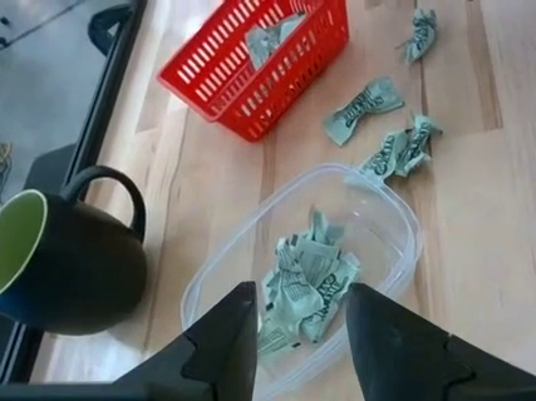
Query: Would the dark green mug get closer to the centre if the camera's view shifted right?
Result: no
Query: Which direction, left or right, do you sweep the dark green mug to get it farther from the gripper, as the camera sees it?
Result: left
